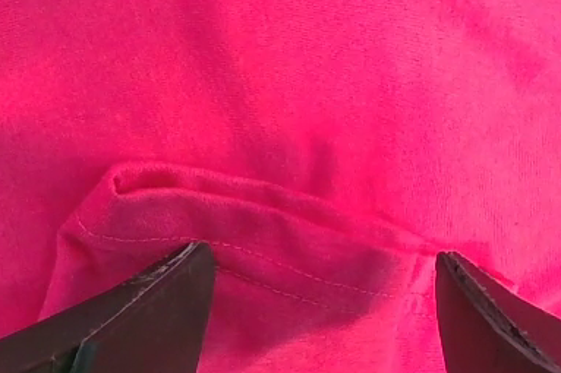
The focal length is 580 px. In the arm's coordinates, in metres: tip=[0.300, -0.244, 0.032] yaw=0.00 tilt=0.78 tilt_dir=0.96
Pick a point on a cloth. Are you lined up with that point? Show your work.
Cloth: pixel (331, 59)
Where the gripper would land if lowered straight down: (298, 246)
Offset right in the image: about 0.010 m
Offset up in the image: about 0.051 m
Image right, in the arm's axes = (cos(yaw), sin(yaw)) = (cos(0.00), sin(0.00)) = (1.000, 0.000)
Image up, in the arm's axes = (-sin(yaw), cos(yaw)) = (0.000, 1.000)
Move = offset right * image right + offset up * image up = 0.010 * (1.000, 0.000) + 0.051 * (0.000, 1.000) = (0.010, 0.051) m
Goal = tip + move = (0.300, -0.244) + (0.010, 0.051) = (0.310, -0.193) m
Distance to move = sqrt(0.010^2 + 0.051^2) = 0.052 m
Lined up (within 0.02 m)? 0.052 >= 0.02, so no
